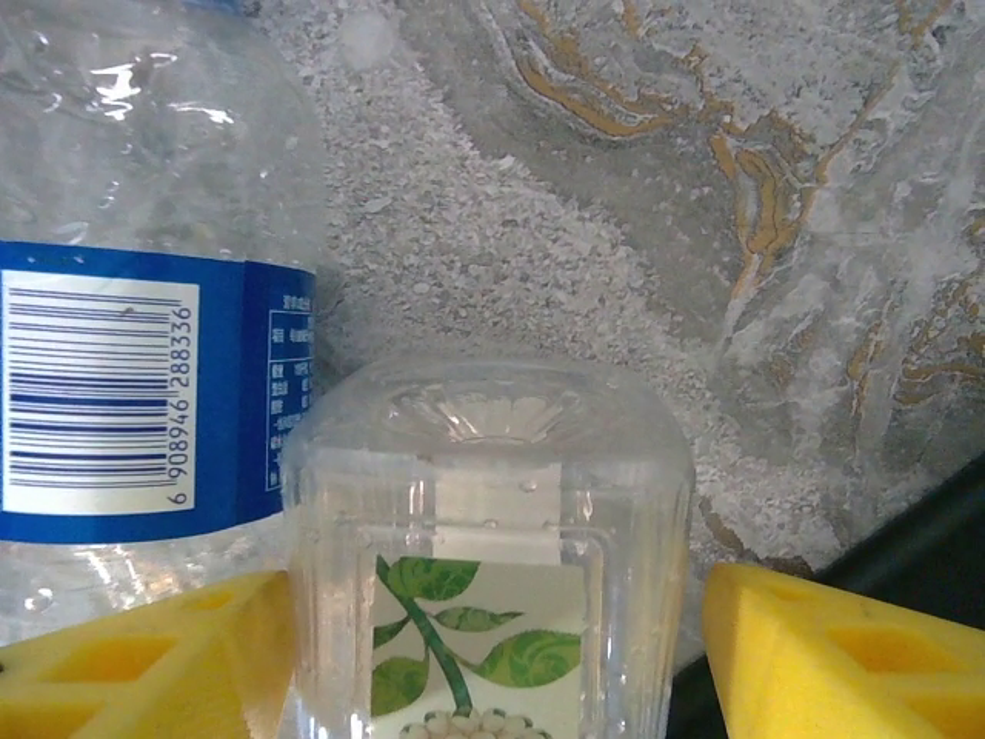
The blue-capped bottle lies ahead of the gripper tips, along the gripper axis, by 6.9 cm.
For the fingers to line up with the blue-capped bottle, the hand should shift 7.4 cm to the left.
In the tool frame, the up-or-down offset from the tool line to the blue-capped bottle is 5.8 cm up.
